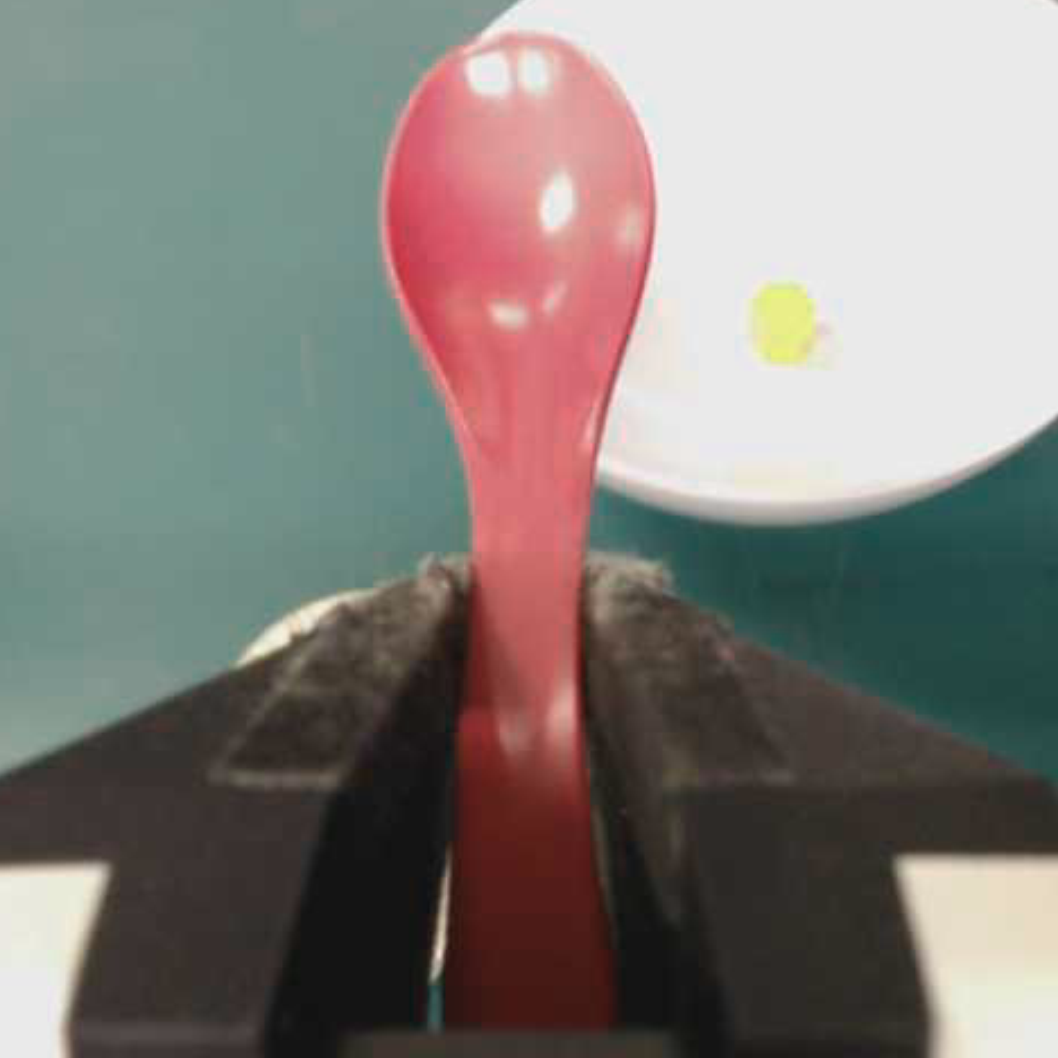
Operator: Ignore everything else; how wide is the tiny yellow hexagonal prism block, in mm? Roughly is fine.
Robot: 15 mm
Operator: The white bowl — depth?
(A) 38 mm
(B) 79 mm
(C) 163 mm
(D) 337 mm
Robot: (D) 337 mm
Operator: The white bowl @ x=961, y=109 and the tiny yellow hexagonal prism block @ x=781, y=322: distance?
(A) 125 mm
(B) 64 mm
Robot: (B) 64 mm
